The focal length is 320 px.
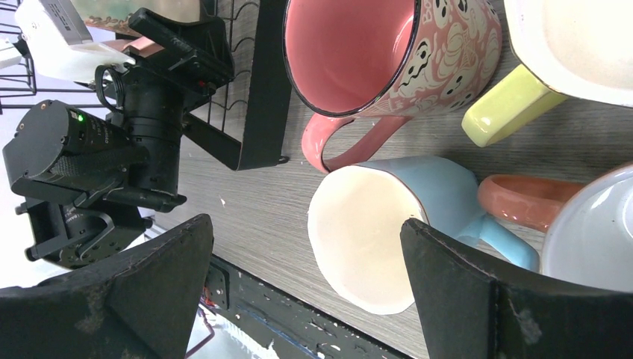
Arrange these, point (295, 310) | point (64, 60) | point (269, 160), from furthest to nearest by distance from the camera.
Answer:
1. point (295, 310)
2. point (269, 160)
3. point (64, 60)

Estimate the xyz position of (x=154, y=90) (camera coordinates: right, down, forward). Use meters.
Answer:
(-0.142, -0.083, 0.289)

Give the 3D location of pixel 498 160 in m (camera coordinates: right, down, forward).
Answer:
(0.129, -0.016, 0.223)

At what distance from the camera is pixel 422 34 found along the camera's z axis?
135 millimetres

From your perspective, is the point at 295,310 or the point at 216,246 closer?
the point at 295,310

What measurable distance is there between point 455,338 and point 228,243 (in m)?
0.459

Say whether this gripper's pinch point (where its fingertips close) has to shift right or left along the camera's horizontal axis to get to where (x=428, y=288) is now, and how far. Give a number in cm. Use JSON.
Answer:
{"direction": "right", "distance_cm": 4.4}

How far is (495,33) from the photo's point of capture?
19.3 cm

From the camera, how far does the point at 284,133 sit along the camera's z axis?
0.341 m

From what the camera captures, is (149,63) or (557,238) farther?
(149,63)

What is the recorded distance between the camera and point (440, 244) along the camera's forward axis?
0.343 feet

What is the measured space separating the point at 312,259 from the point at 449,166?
219mm

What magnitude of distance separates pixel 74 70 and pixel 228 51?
5.72 inches

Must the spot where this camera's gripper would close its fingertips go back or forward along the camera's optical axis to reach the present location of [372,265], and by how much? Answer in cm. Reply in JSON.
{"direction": "forward", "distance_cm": 4.7}

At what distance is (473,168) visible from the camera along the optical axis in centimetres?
23.5

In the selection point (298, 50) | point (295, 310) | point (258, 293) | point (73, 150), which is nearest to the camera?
point (298, 50)

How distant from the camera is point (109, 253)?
29.5 centimetres

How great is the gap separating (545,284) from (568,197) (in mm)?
101

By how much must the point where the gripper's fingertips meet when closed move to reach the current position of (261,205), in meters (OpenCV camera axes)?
(-0.065, 0.011, 0.283)

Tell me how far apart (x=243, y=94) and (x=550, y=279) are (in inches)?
15.75

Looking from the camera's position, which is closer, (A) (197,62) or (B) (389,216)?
(B) (389,216)

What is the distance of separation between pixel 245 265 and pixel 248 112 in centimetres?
27.2

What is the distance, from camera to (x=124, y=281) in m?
0.078

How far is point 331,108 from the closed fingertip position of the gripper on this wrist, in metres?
0.066

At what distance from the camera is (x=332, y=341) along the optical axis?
373 mm

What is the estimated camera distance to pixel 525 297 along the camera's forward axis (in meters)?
0.063

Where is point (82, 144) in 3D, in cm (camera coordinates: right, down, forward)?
(-15.7, -2.6, 21.9)
